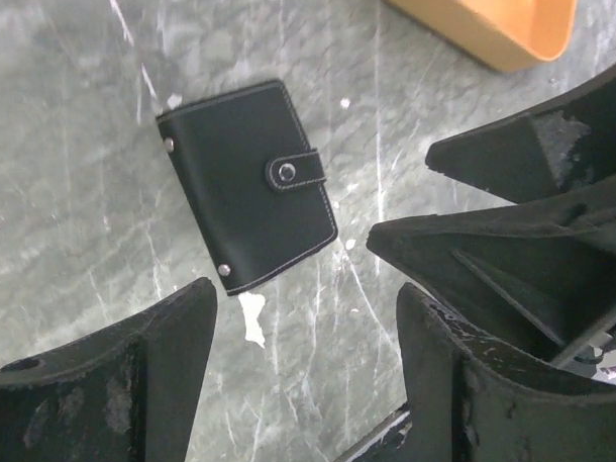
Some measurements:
The real-world width of the black card holder at x=244, y=159 is close to 8 cm.
